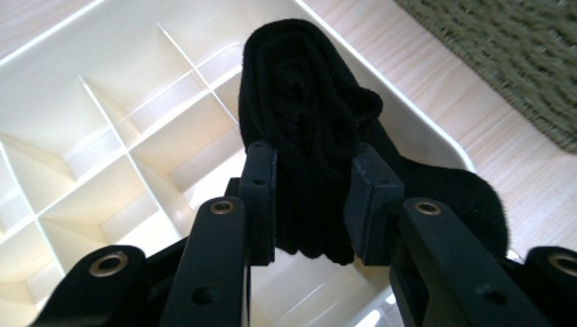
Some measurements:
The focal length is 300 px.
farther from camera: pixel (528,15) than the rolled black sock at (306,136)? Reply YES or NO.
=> YES
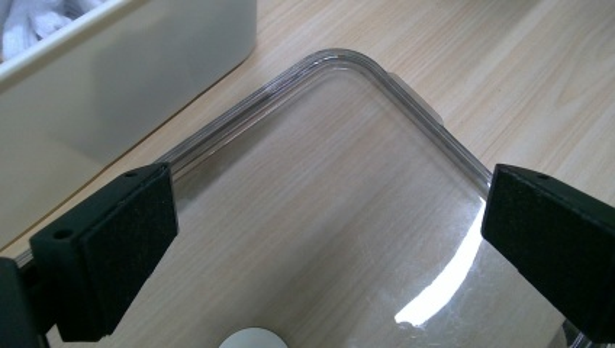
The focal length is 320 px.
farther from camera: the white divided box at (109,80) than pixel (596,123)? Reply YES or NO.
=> NO
